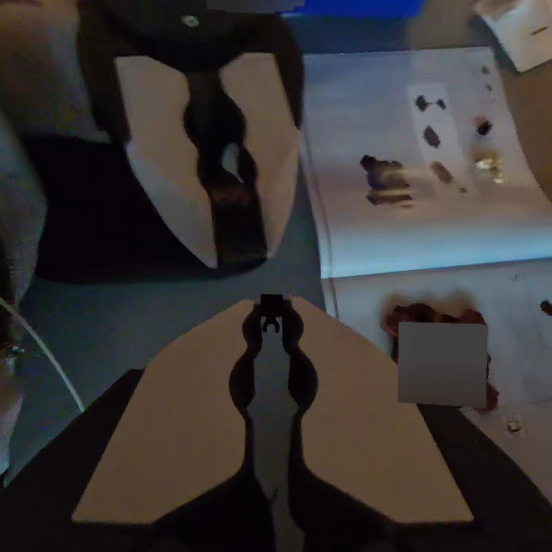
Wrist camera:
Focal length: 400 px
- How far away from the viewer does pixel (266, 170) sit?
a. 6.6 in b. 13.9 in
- a.
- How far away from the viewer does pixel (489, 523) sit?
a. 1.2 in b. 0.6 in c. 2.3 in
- c.
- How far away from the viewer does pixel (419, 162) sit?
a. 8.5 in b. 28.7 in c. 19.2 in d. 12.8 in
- d.
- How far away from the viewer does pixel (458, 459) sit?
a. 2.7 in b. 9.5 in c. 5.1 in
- a.
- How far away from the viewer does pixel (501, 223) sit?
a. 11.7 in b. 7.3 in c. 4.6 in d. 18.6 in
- a.
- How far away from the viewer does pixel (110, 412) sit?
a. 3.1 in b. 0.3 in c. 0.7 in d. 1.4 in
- a.
